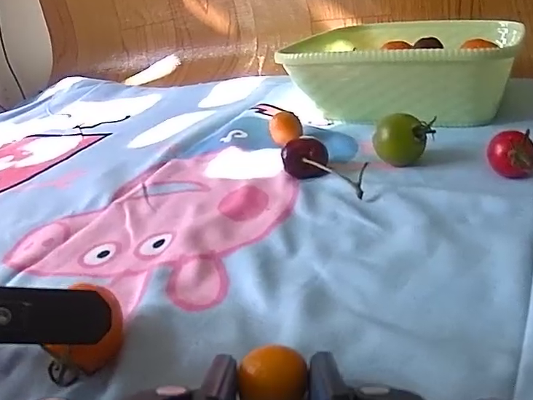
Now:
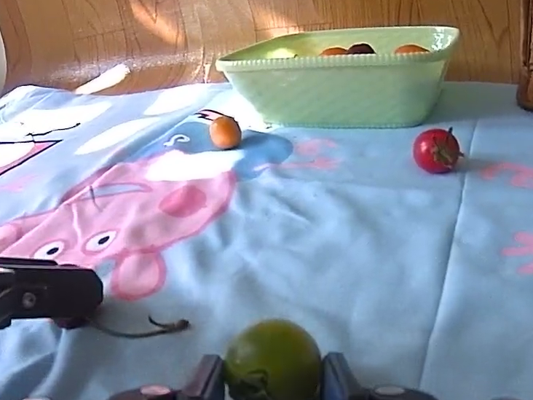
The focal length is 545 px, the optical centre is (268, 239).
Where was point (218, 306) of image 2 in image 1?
[287, 321]
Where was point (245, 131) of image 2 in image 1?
[305, 127]
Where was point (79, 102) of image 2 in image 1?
[129, 94]
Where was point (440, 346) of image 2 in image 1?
[529, 369]
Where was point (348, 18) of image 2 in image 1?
[407, 10]
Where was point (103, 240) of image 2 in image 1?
[158, 244]
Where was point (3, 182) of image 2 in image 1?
[50, 177]
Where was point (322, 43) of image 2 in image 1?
[382, 36]
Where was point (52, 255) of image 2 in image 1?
[102, 259]
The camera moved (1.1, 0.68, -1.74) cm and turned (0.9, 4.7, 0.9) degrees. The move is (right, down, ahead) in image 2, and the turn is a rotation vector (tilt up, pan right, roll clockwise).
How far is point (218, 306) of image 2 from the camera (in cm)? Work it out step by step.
Same point in image 1: (287, 321)
Lens distortion: small
Corrected for the turn = (287, 321) rotated by (-0.9, -4.7, -0.9) degrees = (244, 330)
Parallax in x = 244 - 218 = 26 px
Pixels from centre = 244 - 268 = -24 px
Depth = (focal length · move right - pixels from centre · move ahead) / parallax = (545 · 1.1 - (-24) · (-1.74)) / 26 = (599.5 - 41.76) / 26 = 557.74 / 26 = 21.5 cm
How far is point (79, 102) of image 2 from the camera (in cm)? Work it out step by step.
Same point in image 1: (129, 94)
Lens distortion: too large to triangulate
Depth by eye ≈ 59.6 cm
